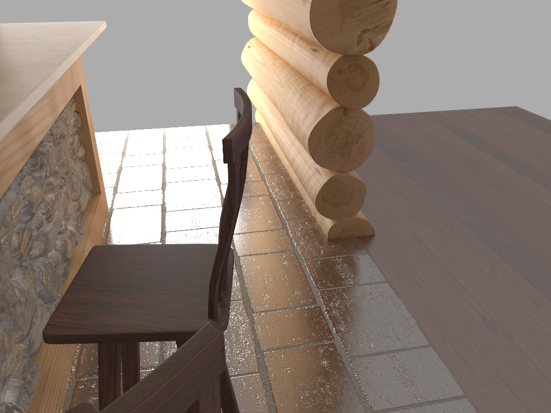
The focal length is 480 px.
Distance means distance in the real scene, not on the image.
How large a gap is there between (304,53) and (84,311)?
7.64ft

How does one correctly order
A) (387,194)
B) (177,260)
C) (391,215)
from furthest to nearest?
(387,194) → (391,215) → (177,260)

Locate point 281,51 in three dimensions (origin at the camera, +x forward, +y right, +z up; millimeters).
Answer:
(3638, 43, 1184)

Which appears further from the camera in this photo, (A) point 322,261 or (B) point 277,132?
(B) point 277,132

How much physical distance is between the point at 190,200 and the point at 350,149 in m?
1.37

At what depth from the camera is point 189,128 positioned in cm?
518

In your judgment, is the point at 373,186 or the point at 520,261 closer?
the point at 520,261

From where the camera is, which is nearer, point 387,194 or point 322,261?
point 322,261

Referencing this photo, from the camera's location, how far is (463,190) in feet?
12.4

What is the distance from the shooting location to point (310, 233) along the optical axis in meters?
3.17

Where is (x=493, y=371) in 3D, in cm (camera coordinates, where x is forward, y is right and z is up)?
(210, 96, -73)

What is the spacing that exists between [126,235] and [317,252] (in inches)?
49.6

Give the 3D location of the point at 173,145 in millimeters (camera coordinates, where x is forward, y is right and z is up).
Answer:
(4711, -1007, 603)

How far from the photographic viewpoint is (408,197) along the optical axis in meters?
3.66

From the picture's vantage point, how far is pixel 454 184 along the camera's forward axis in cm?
388

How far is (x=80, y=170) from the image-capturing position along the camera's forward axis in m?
2.88

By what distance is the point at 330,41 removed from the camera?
2444mm

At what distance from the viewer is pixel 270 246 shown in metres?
3.04

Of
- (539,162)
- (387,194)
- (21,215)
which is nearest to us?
(21,215)

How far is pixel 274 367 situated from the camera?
2.13 metres

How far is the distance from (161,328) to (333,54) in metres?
1.98

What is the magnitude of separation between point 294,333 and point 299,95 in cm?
158

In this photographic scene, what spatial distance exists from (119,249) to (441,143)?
4.02m
